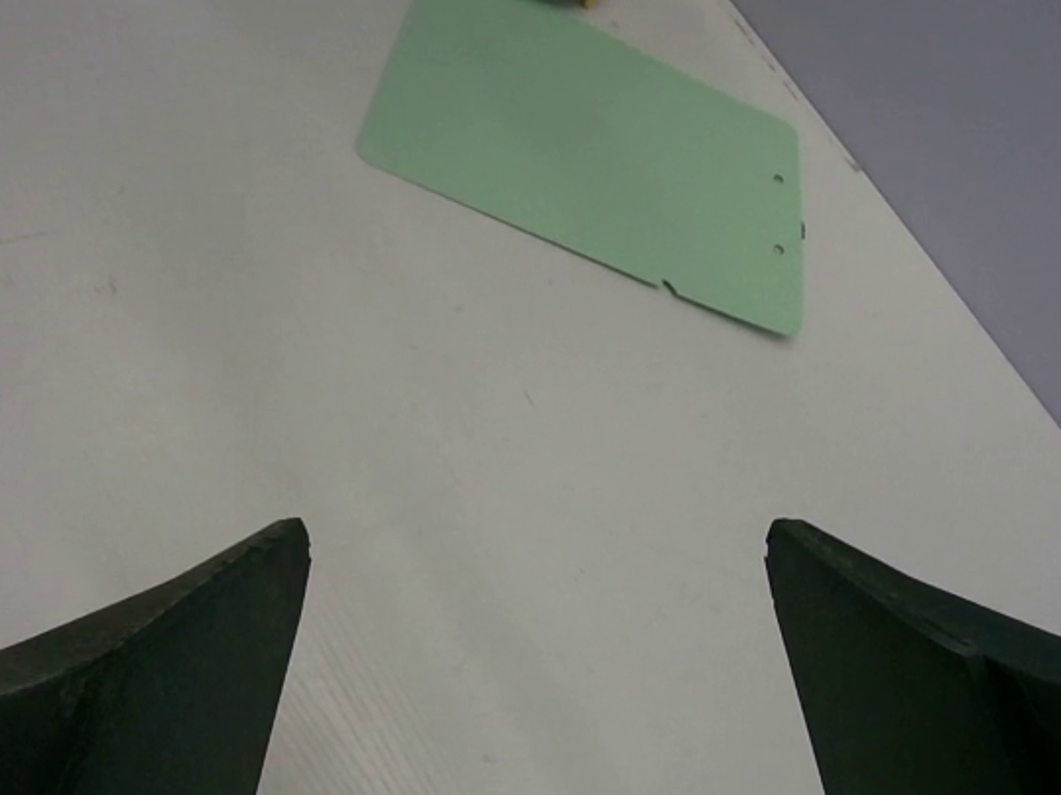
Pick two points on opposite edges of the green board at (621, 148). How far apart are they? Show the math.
True size: about 31.0 cm
Edge pixels: (394, 51), (801, 226)
Size in pixels = sqrt((801 - 394)^2 + (226 - 51)^2) = 443 px
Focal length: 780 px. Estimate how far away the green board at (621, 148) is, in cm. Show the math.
Depth = focal length * true size / size in pixels = 780 * 31.0 / 443 = 54.6 cm
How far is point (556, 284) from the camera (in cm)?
45.9
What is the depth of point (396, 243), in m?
0.423
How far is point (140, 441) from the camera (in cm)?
32.5
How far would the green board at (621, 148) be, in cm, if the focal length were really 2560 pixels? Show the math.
Depth = focal length * true size / size in pixels = 2560 * 31.0 / 443 = 179.1 cm
